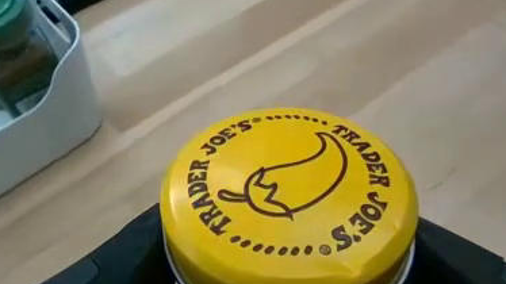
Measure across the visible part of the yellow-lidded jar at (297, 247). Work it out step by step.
Physical size ≈ 4.4 cm
Endpoints: (165, 247), (414, 247)
Apparent size = 414 − 165 = 249 px
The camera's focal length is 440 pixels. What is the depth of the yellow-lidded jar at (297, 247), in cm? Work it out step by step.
Distance = focal length × physical size ÷ apparent size = 440 × 4.4 ÷ 249 = 7.8 cm
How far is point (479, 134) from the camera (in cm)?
31.5
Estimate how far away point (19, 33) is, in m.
0.245
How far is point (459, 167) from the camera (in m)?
0.301
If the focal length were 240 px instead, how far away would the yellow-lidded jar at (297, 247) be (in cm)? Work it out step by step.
Distance = focal length × physical size ÷ apparent size = 240 × 4.4 ÷ 249 = 4.2 cm
